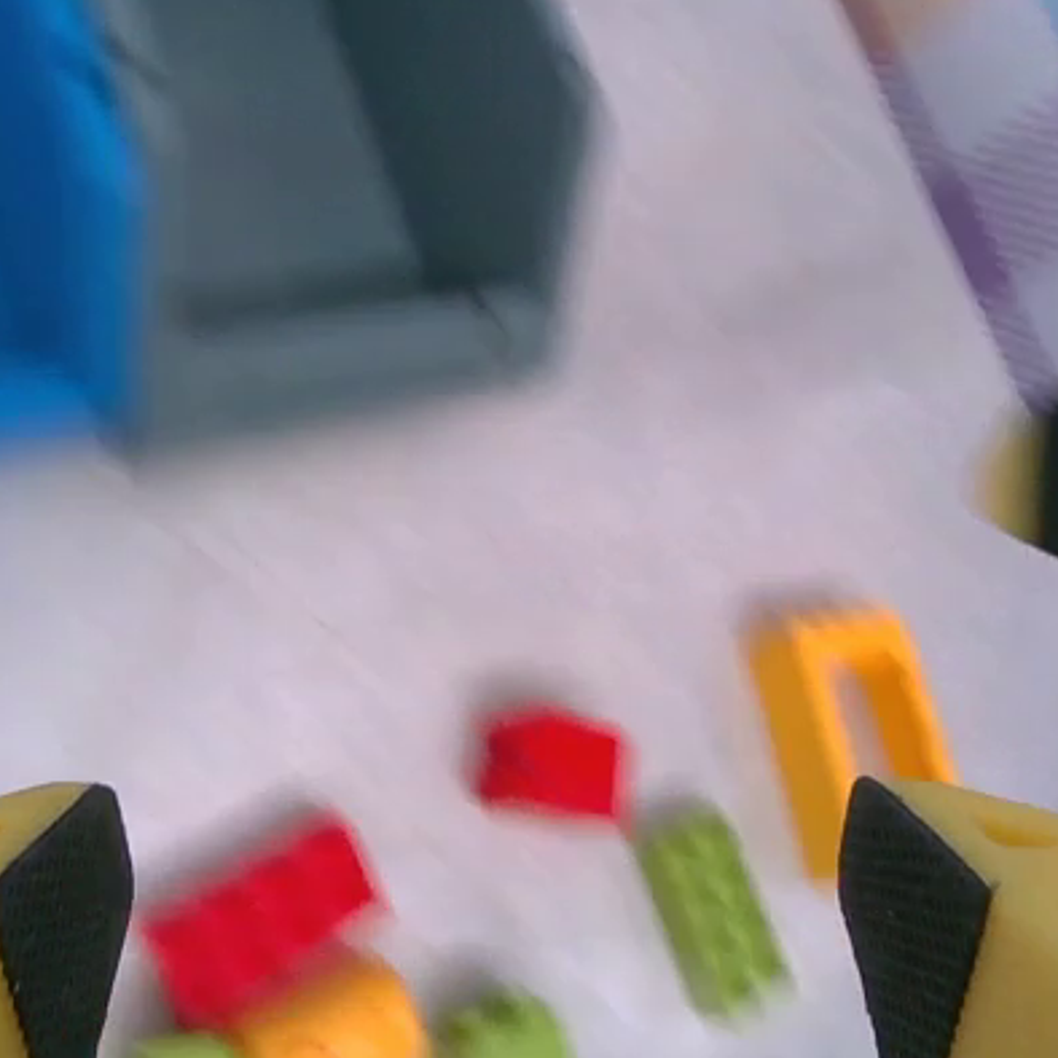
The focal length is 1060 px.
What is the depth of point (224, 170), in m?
0.390
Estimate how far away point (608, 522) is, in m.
0.423
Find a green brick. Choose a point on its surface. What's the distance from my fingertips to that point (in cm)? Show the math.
Where the fingertips would meet: at (484, 840), depth ≈ 9.3 cm
Green brick: at (715, 922), depth ≈ 36.2 cm
Ahead = object depth − fingertip depth = 36.2 − 9.3 = 26.9 cm
Right of the fingertips ≈ 8.2 cm
Down from the fingertips ≈ 13.1 cm
Distance = √(ahead² + right² + down²) = √(26.9² + 8.2² + 13.1²) = 31.0 cm
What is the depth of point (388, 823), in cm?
33.8
